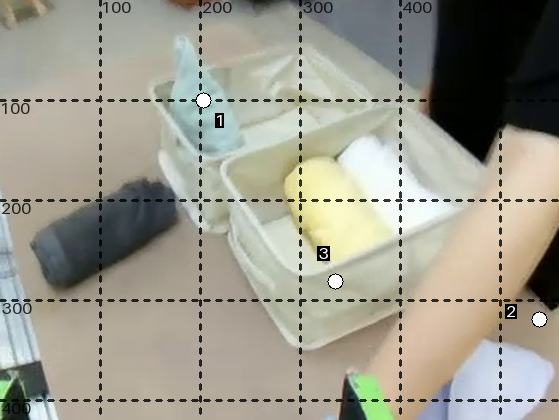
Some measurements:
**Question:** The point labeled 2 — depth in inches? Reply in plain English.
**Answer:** Measured from the camera, the point labeled 2 is 26.6 inches away.

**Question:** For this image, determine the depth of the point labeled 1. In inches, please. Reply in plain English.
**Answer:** The z-distance from the camera to the point labeled 1 is 31.5 inches.

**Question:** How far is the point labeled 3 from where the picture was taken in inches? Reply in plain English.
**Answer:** The depth of the point labeled 3 is 23.1 inches.

